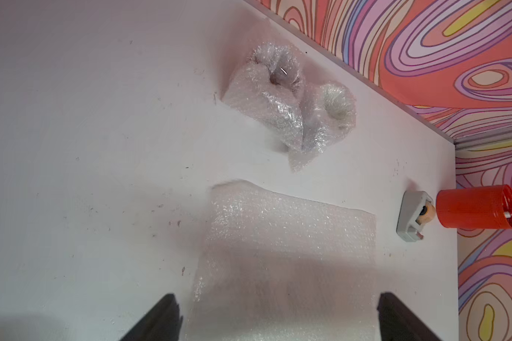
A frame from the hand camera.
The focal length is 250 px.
* **jaw tip to the bubble wrap at [285, 277] distance:** 36.3 centimetres
